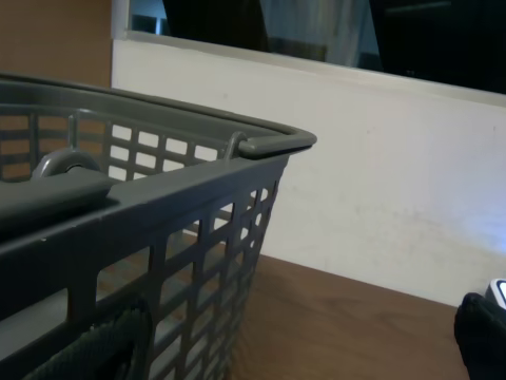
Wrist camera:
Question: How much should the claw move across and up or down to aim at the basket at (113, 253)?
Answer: Left 0.048 meters, up 0.018 meters.

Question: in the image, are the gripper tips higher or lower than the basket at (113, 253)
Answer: Lower.

